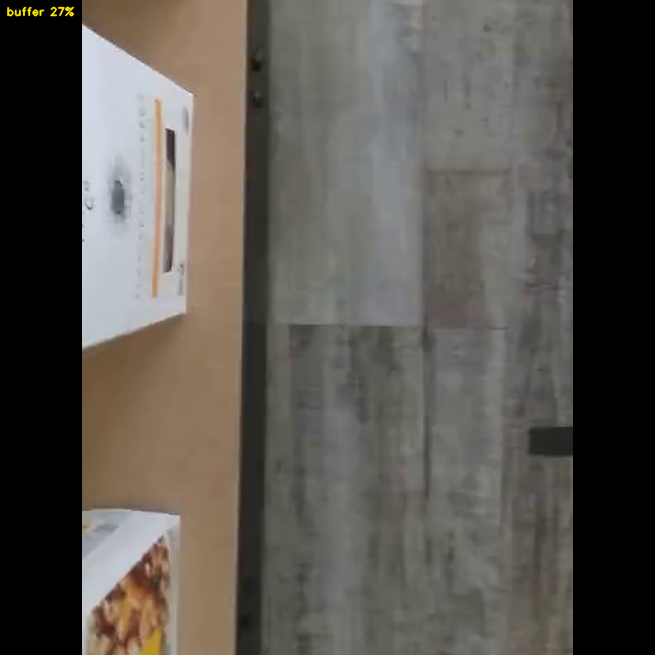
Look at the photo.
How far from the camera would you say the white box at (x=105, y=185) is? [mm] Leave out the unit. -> 336
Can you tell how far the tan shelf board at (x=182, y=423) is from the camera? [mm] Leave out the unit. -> 474
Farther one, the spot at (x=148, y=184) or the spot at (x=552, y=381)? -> spot at (x=552, y=381)
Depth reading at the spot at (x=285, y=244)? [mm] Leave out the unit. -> 532
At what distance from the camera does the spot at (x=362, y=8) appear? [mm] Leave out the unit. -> 510
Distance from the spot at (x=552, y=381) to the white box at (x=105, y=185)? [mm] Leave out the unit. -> 306
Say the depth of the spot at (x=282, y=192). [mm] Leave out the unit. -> 529
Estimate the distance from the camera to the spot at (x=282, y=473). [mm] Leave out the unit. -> 548
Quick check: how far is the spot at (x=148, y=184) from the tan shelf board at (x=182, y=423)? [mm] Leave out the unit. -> 147
